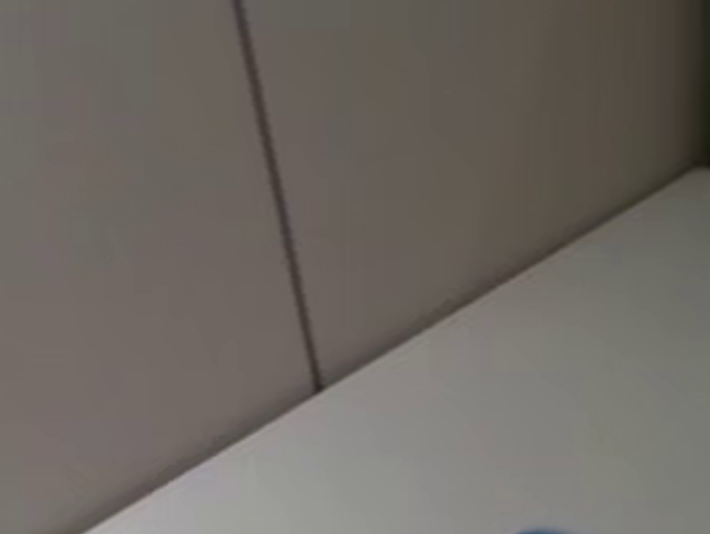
**Question:** In this picture, how far from the camera is pixel column 318, row 495? I need it in cm. No need to be exact.
**Answer:** 53 centimeters

**Question:** Pixel column 489, row 214: less than 100 centimeters from camera? True or false?
**Answer:** true

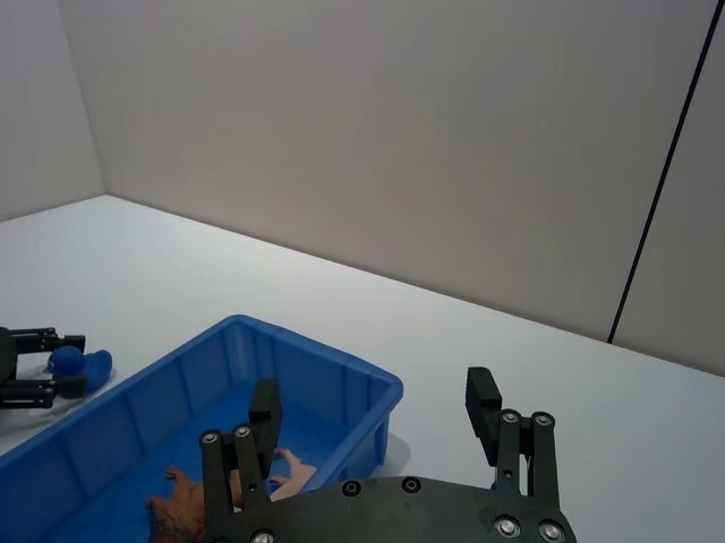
**Question:** In this picture, how far from the camera is pixel column 330, row 311? I need it in cm. No need to be exact.
**Answer:** 54 centimeters

**Question:** Pixel column 587, row 172: less than 70 centimeters from camera? True or false?
**Answer:** true

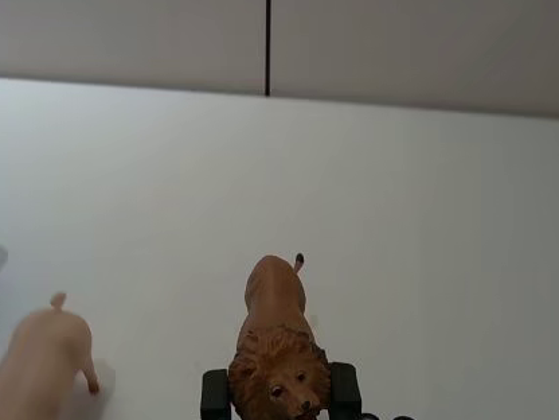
**Question:** In this picture, how far from the camera is pixel column 469, row 236? I need it in cm. No need to be exact.
**Answer:** 34 centimeters

**Question:** Pixel column 100, row 391: less than 10 centimeters from camera? True or false?
**Answer:** false

